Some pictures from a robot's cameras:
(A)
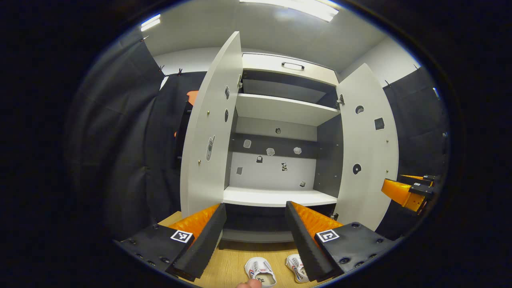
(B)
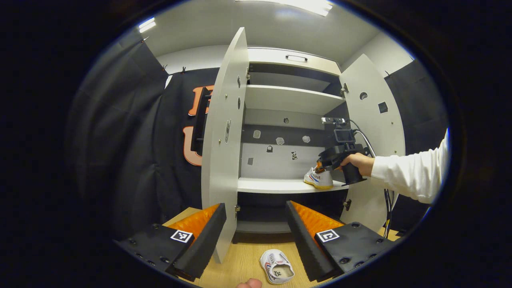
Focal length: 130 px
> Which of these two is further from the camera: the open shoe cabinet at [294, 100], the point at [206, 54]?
From the camera's viewpoint, the farther of the open shoe cabinet at [294, 100] and the point at [206, 54] is the point at [206, 54].
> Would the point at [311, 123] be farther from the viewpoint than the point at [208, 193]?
yes
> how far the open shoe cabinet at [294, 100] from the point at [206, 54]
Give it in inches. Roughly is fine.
The segment joining the open shoe cabinet at [294, 100] and the point at [206, 54] has a length of 44 in.
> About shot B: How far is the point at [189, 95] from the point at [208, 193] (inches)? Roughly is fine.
The point at [189, 95] and the point at [208, 193] are 39 in apart.
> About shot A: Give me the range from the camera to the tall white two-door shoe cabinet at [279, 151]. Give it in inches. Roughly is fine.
Along the camera's viewing axis, the tall white two-door shoe cabinet at [279, 151] is 28 in out.
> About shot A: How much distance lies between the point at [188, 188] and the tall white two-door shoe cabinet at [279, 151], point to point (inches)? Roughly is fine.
The point at [188, 188] and the tall white two-door shoe cabinet at [279, 151] sit about 24 in from each other.
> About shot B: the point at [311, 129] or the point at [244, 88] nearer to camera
Of the point at [311, 129] and the point at [244, 88], nearest the camera position is the point at [244, 88].
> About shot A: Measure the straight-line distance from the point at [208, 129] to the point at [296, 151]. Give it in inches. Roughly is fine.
The segment joining the point at [208, 129] and the point at [296, 151] has a length of 23 in.
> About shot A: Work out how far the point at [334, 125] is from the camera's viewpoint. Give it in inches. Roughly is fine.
Seen from the camera, the point at [334, 125] lies at a depth of 21 in.
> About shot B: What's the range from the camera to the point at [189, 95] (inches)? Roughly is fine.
The range from the camera to the point at [189, 95] is 34 in.
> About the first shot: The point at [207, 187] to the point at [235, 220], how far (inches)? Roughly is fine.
A string stretched from the point at [207, 187] to the point at [235, 220] would measure 17 in.
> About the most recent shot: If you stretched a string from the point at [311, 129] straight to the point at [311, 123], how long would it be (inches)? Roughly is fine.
From the point at [311, 129] to the point at [311, 123] it is 2 in.
